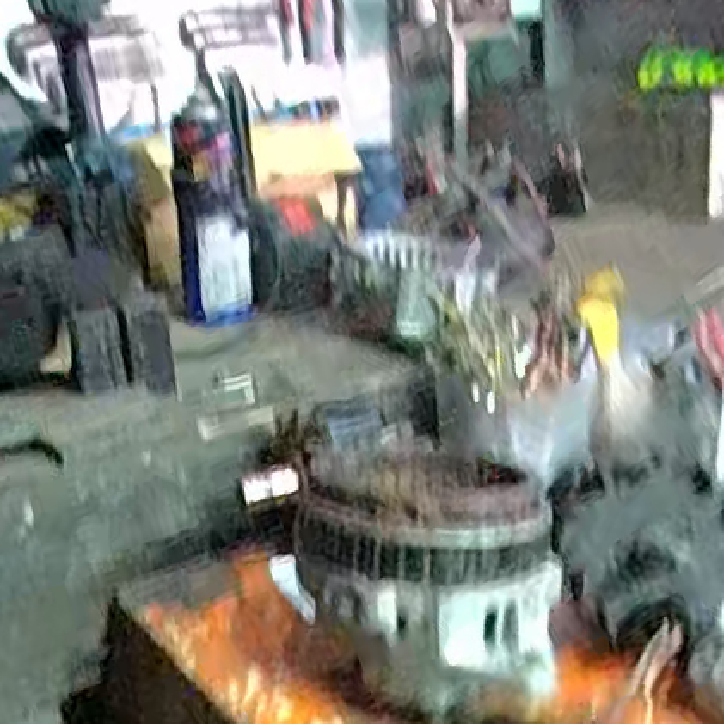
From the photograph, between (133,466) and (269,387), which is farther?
(269,387)

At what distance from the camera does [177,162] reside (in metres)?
1.00

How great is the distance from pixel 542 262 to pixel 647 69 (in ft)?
2.26

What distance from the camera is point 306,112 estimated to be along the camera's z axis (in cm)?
155.9

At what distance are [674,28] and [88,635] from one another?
4.373 ft

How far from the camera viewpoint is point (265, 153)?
1.49 metres

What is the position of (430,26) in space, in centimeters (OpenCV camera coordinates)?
(10.8, -52.9, 164.8)

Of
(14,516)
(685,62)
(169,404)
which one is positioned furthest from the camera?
(685,62)

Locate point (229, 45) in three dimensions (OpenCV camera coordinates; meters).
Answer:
(-0.191, -0.457, 1.501)

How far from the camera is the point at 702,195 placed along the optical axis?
1399 mm

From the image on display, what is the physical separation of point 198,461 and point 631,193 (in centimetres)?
89.6

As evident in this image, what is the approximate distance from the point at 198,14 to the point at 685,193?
2.343ft

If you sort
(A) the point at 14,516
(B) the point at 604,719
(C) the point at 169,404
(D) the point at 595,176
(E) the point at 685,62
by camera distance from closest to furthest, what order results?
(B) the point at 604,719
(A) the point at 14,516
(C) the point at 169,404
(D) the point at 595,176
(E) the point at 685,62

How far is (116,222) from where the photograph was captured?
43.41 inches

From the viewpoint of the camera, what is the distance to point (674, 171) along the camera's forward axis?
141.8 cm

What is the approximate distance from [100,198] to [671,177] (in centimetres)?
77.8

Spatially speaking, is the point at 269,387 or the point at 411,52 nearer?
the point at 269,387

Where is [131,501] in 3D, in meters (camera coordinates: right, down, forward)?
(-0.159, 0.096, 0.718)

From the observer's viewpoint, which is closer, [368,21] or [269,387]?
[269,387]

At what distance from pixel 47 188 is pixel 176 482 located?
1.330 feet

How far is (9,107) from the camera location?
0.92 m

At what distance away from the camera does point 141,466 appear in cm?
72.6

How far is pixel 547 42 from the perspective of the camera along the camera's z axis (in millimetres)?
1786
